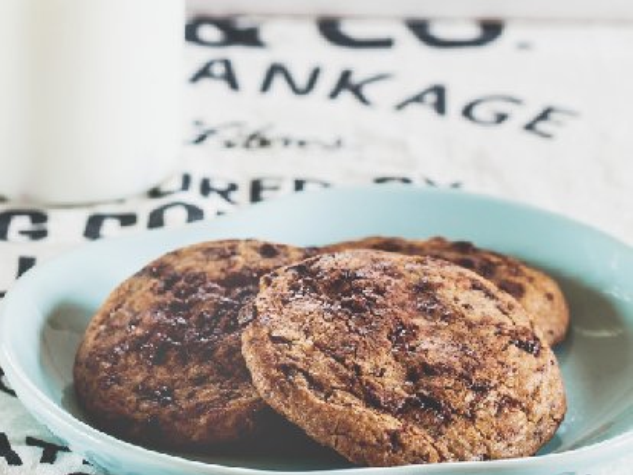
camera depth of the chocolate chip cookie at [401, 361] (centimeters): 65.4
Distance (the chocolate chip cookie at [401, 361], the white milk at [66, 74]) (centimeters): 20.8
